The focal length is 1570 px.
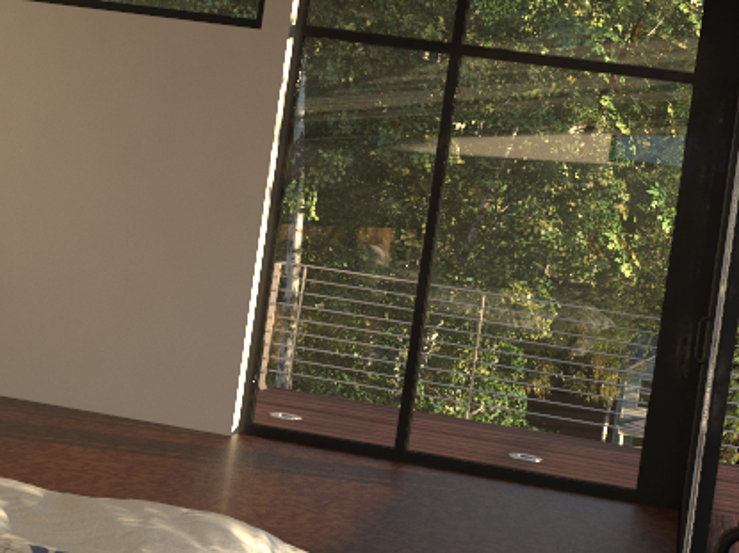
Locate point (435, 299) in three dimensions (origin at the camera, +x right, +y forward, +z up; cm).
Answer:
(32, 759, -11)

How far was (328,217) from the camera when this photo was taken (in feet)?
25.2

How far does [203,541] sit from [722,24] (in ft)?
16.6

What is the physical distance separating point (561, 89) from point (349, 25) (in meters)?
1.09

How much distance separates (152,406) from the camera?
7.78 m

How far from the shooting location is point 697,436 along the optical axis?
5961 mm

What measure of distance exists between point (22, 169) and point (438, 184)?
2.10 m

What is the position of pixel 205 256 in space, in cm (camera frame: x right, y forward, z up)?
(-80, 770, 10)

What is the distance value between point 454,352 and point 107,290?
174cm

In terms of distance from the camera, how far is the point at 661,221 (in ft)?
24.2

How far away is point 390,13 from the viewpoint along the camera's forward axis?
24.9 ft

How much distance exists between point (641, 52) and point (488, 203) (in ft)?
3.35

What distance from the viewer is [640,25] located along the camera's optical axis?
736 cm

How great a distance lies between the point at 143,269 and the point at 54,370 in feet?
2.24

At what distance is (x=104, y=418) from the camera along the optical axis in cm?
768

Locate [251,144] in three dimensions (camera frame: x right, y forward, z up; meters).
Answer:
(-0.57, 7.64, 0.64)

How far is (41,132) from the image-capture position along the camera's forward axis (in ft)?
25.8

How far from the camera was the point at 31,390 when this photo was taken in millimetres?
7906
